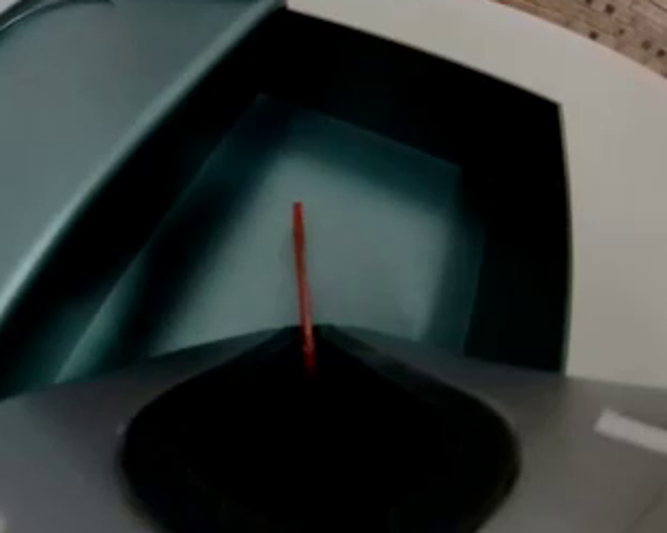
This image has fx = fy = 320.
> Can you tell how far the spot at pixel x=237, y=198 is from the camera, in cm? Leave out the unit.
13.6
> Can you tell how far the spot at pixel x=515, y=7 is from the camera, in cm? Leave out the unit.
78.9
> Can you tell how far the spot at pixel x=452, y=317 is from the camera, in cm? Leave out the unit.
13.3
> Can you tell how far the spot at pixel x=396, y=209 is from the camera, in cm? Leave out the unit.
14.3
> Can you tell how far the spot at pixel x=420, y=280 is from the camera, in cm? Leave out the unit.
13.6
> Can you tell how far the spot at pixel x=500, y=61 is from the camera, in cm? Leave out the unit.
20.3
